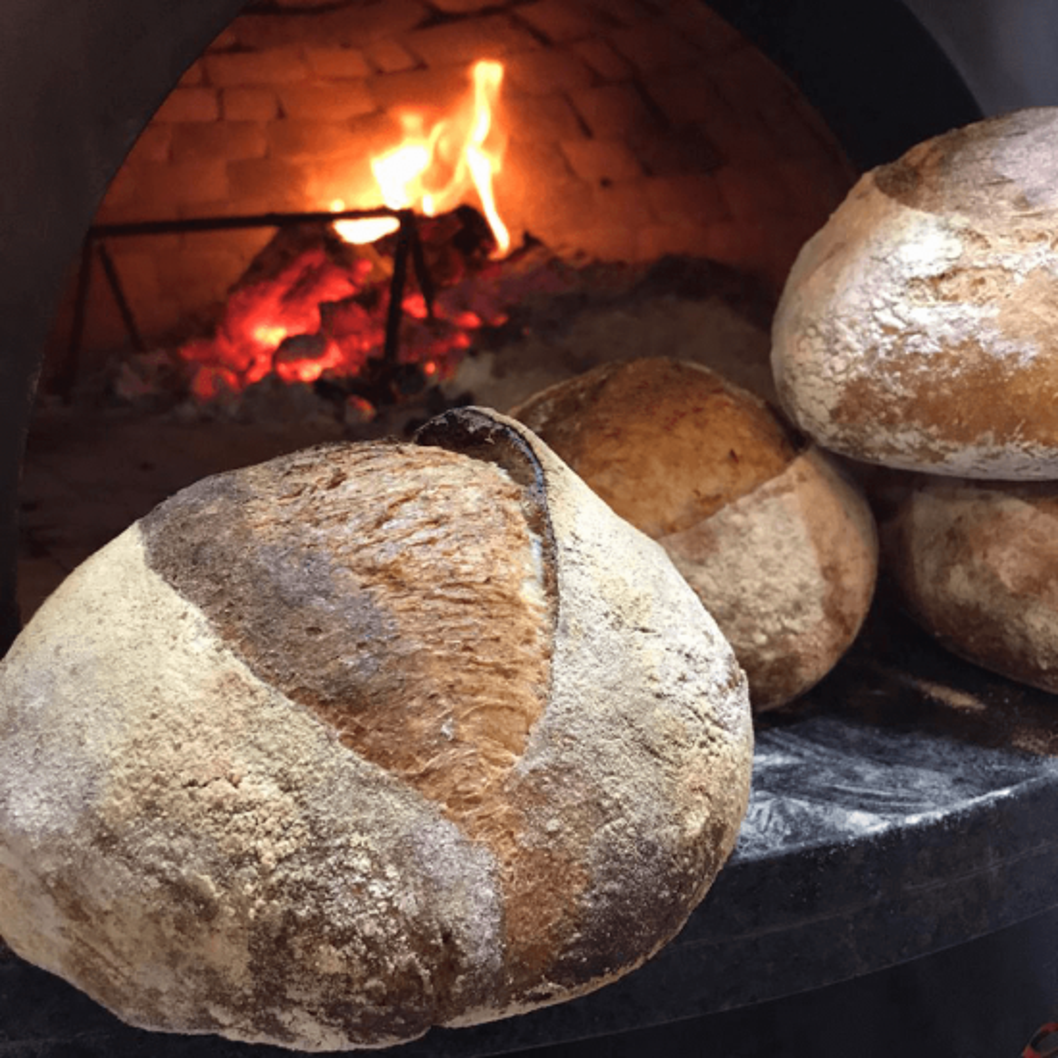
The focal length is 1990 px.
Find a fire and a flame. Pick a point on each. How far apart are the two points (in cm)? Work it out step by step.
Fire: at (345, 285), depth ≈ 248.6 cm
Flame: at (441, 164), depth ≈ 246.7 cm
Gap in the image plane ≈ 19.1 cm
Depth gap = 248.6 - 246.7 = 1.9 cm
Total distance = sqrt(gap in the image plane^2 + depth gap^2) = sqrt(19.1^2 + 1.9^2) = 19.2 cm
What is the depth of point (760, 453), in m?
2.118
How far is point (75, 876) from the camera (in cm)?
163.5
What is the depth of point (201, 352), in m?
2.449
